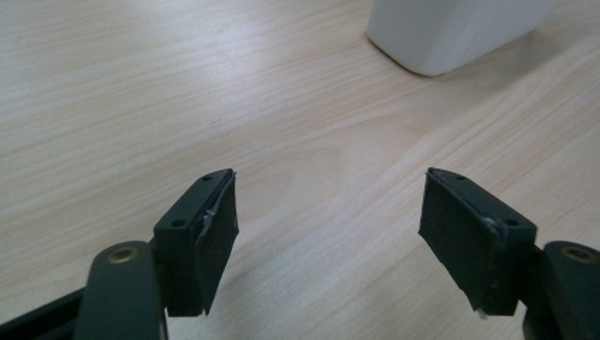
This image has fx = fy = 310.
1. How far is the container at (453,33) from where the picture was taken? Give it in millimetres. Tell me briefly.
The z-distance from the camera to the container at (453,33) is 171mm.
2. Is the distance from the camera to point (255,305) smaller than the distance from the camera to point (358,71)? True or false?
true
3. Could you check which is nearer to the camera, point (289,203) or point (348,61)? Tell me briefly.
In the comparison between point (289,203) and point (348,61), the closer to the camera is point (289,203).
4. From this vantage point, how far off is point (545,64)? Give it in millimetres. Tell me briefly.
The camera is separated from point (545,64) by 221mm.
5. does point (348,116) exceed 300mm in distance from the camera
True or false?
false
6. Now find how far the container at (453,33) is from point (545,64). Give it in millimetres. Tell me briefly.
Straight-line distance, point (545,64) to the container at (453,33): 104mm.
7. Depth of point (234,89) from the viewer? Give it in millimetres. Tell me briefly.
The camera is separated from point (234,89) by 181mm.
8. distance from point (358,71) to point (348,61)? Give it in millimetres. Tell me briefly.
Point (348,61) lies at a distance from point (358,71) of about 11mm.
